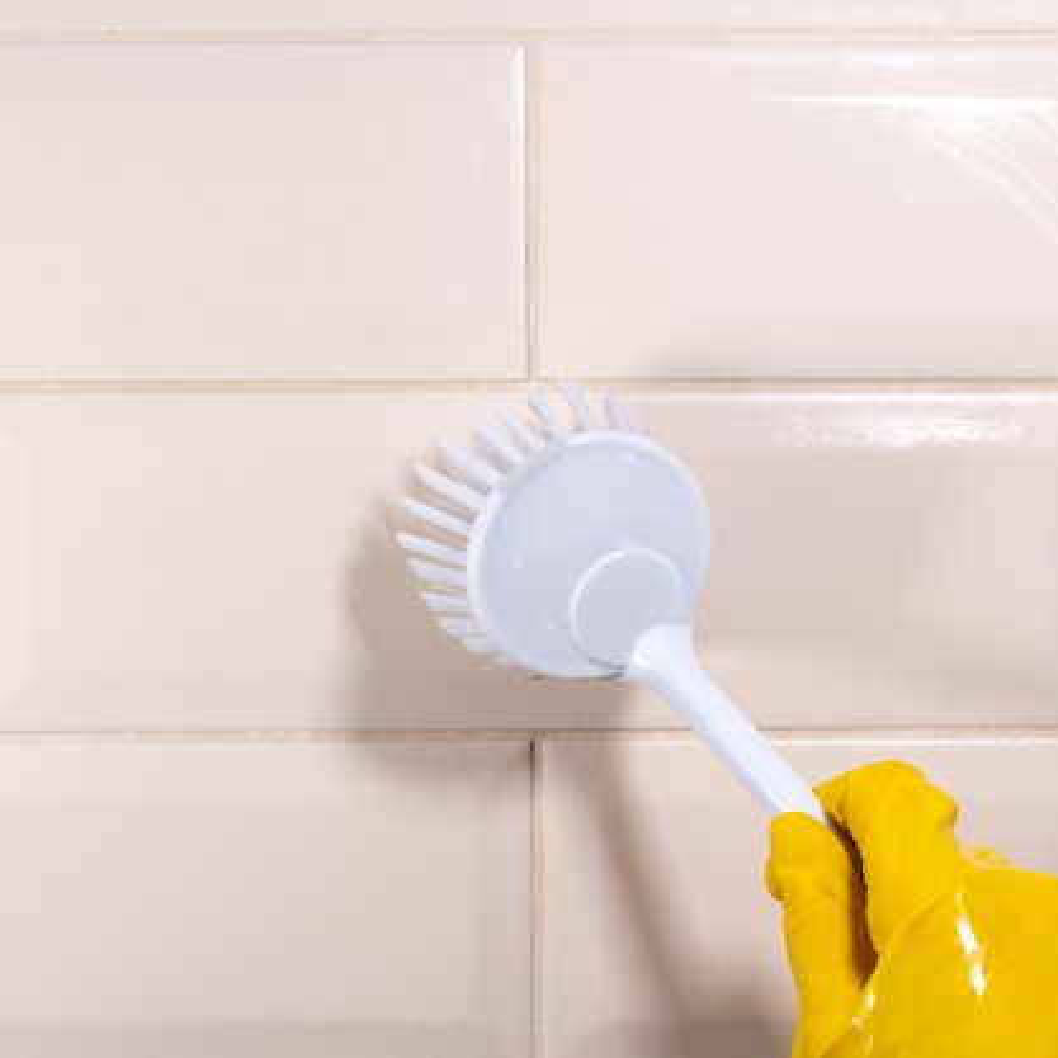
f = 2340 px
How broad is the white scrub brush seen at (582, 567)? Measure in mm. 70 mm or so.
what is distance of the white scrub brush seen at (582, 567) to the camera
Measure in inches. 23.7 in, roughly.
